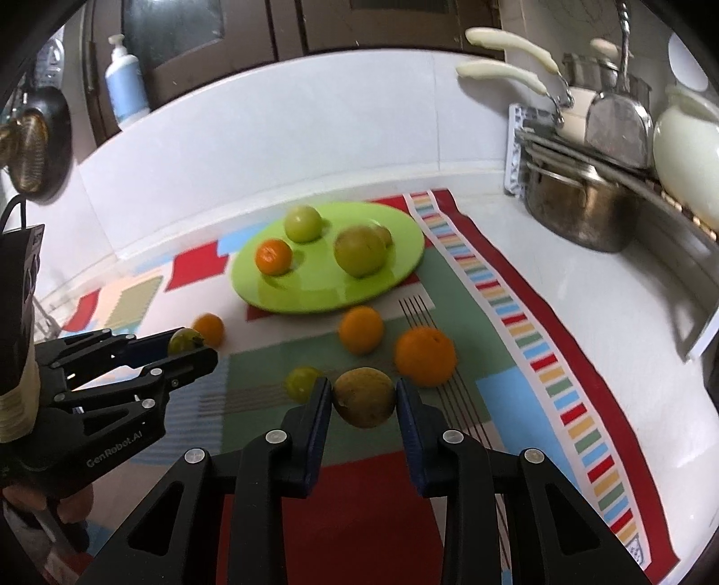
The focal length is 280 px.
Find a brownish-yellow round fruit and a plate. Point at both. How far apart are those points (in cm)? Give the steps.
Brownish-yellow round fruit: at (363, 394), depth ≈ 10.8 cm
Plate: at (315, 285), depth ≈ 27.4 cm
Gap across the image ≈ 7.5 cm
Depth gap = 27.4 − 10.8 = 16.6 cm
Straight-line distance = √(gap across the image² + depth gap²) = √(7.5² + 16.6²) = 18.2 cm
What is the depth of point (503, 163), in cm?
39.5
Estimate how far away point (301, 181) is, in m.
0.368
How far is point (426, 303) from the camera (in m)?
0.243
